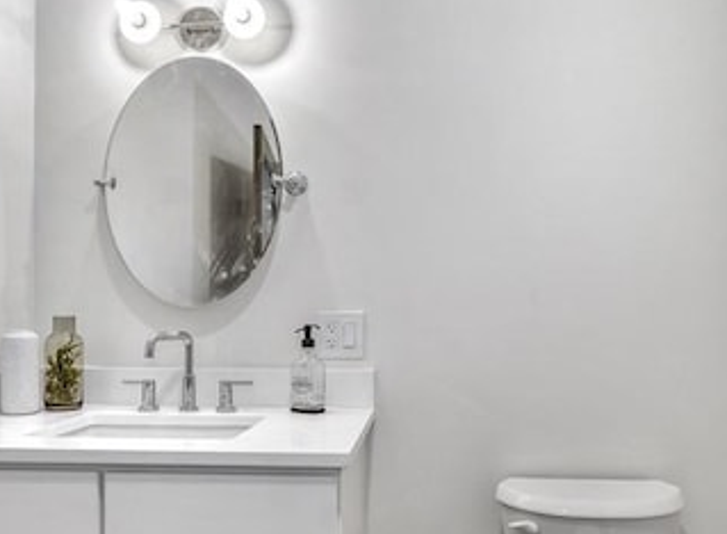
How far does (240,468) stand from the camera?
1.34 metres

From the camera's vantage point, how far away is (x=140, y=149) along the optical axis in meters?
1.95

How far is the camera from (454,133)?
1795mm

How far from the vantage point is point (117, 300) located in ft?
6.40

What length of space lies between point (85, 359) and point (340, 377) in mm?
685

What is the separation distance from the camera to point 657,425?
66.7 inches

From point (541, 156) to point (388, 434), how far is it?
81 centimetres

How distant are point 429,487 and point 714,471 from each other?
72 cm

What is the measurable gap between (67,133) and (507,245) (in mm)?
1203

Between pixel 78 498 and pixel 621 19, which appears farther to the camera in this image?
pixel 621 19

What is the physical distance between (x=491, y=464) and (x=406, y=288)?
50 centimetres

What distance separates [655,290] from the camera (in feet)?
5.58

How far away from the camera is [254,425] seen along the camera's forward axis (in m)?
1.67

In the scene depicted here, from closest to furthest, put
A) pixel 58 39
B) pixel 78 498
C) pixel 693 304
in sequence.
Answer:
pixel 78 498 < pixel 693 304 < pixel 58 39

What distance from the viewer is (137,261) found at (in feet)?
6.34

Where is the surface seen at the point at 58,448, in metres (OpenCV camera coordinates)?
(-0.56, 0.34, 1.39)

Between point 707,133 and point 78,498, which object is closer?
point 78,498

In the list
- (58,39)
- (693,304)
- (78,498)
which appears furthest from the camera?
(58,39)

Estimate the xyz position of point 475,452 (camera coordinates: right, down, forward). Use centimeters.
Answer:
(29, 47, 176)

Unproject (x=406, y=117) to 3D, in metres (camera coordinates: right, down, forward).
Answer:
(0.12, -0.38, 1.82)

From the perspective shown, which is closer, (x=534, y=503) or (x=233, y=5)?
(x=534, y=503)

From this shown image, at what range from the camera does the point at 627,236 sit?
1713 mm

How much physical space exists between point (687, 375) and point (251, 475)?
3.55 ft
